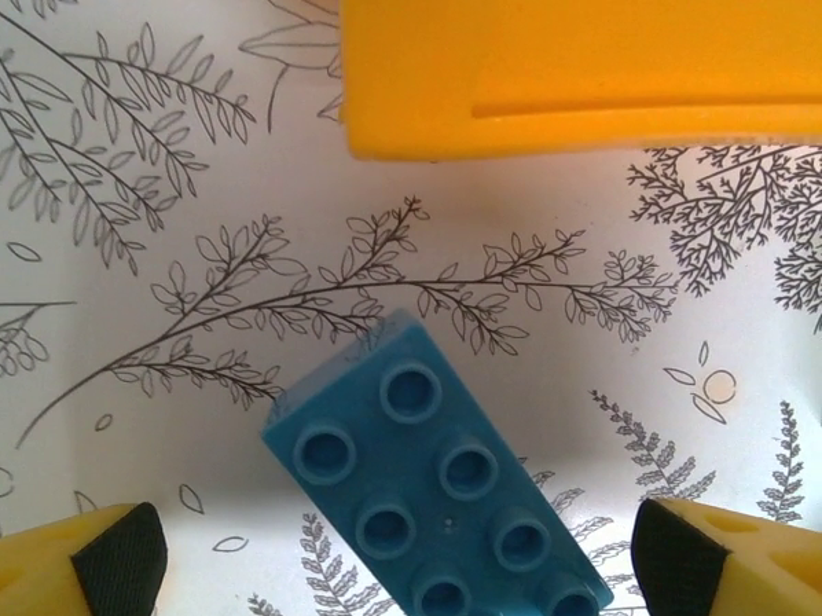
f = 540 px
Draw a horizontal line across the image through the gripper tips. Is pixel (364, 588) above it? No
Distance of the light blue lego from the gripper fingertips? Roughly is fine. About 1 centimetre
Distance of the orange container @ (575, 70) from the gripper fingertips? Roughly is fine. About 8 centimetres
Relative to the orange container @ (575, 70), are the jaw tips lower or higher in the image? Lower
